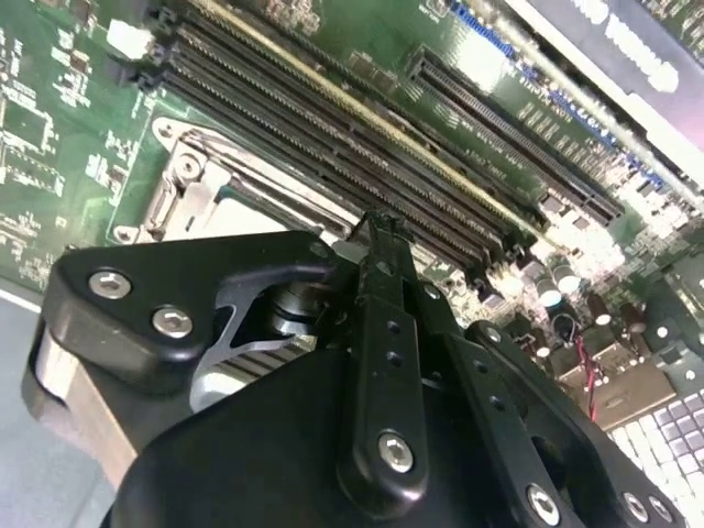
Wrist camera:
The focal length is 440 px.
> Could you check if point (48, 103) is closer to the camera than 0.3 meters?
yep
> Out of point (176, 407) and point (532, 378), which is closer in?
point (176, 407)
> I'd like the distance from the camera to point (355, 320).
roughly 0.094 meters
> Distance between point (532, 378) and point (428, 349) please
roughly 0.027 meters
> the camera and point (428, 349) less than 0.2 meters apart?
yep
> Give me the range from the camera to point (309, 334).
roughly 0.110 meters
